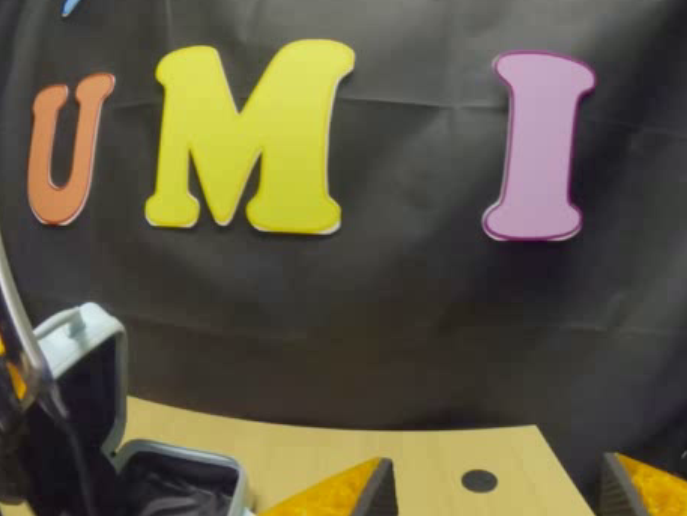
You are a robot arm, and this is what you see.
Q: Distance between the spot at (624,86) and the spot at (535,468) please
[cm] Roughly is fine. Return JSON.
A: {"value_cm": 74}
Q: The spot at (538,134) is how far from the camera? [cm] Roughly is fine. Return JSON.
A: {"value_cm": 69}
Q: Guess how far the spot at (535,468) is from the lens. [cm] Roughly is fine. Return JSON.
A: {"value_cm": 69}
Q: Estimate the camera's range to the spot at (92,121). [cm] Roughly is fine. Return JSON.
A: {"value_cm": 76}
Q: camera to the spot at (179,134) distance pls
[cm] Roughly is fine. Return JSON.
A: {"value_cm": 74}
